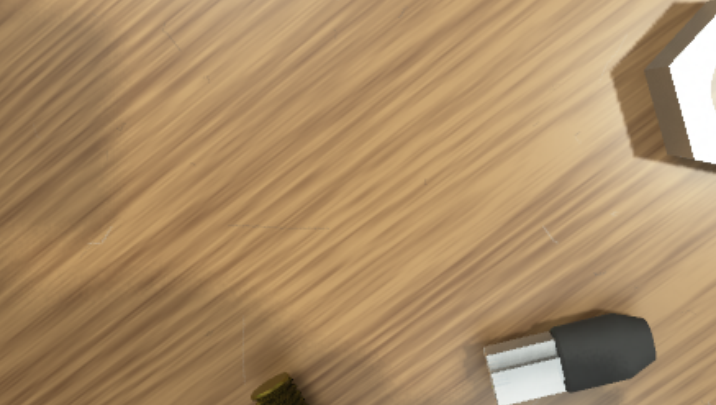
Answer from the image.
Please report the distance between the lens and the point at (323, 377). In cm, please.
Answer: 18.2 centimeters
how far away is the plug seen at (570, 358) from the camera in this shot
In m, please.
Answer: 0.165 meters
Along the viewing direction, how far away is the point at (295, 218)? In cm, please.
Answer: 17.8 centimeters
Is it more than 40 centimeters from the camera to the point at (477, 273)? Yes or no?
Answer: no
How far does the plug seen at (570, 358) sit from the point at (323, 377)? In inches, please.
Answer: 2.2 inches
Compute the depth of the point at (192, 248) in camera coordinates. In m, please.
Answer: 0.180 meters
